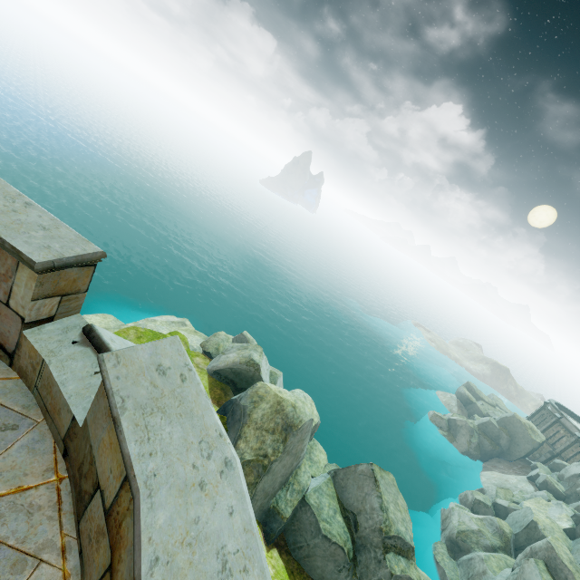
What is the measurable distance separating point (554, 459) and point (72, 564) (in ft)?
201

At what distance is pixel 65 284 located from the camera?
123 inches

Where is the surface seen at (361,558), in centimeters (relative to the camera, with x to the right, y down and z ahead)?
(341, 1289, 1391)

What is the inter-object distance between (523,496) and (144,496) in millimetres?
47014

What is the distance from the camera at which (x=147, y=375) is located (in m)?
2.30

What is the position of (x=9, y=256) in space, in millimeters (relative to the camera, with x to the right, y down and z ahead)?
(-2741, -332, 2834)

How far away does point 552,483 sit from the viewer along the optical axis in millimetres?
33781

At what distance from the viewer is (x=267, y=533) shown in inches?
540

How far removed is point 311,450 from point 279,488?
15.1ft

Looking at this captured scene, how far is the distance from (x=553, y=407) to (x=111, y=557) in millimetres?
64554

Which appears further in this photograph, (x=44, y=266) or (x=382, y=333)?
(x=382, y=333)

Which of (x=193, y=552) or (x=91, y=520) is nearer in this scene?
(x=193, y=552)

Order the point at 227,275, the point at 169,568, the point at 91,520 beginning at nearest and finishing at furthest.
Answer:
1. the point at 169,568
2. the point at 91,520
3. the point at 227,275

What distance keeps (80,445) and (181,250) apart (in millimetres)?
69792

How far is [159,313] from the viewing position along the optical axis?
36375 mm

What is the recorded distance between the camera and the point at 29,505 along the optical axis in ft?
8.00

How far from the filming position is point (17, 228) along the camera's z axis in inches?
114

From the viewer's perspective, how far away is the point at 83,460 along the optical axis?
2475mm

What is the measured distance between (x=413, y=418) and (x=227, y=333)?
36297 millimetres

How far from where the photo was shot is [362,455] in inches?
1863

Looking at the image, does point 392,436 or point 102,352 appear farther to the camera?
point 392,436

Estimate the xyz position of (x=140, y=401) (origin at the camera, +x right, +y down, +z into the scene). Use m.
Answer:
(-1.09, 0.81, 2.11)

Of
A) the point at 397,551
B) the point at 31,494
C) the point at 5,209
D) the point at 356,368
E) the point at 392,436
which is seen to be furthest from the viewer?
the point at 356,368
